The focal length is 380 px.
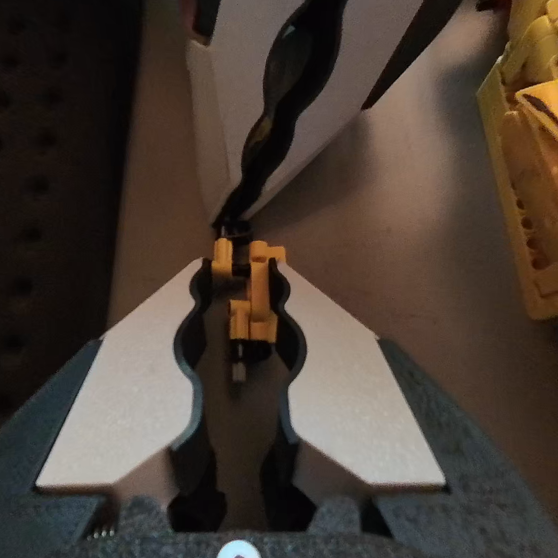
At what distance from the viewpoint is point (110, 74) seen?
0.175m

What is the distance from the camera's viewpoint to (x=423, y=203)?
16.6 cm

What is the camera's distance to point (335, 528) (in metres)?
0.055

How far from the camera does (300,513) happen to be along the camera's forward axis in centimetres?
12.9

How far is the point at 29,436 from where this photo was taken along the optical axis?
65 mm

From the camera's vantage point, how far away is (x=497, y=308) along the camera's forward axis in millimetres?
152

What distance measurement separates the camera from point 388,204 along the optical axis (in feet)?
0.546

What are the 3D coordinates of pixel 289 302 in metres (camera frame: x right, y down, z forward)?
(0.002, 0.007, 0.108)

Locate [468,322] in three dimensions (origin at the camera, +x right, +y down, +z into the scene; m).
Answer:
(0.070, 0.017, 0.150)

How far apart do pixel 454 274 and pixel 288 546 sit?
0.430 feet

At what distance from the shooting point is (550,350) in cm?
14.6

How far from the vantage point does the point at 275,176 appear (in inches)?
5.64

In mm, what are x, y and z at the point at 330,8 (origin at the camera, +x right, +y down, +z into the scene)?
(15, -82, 124)
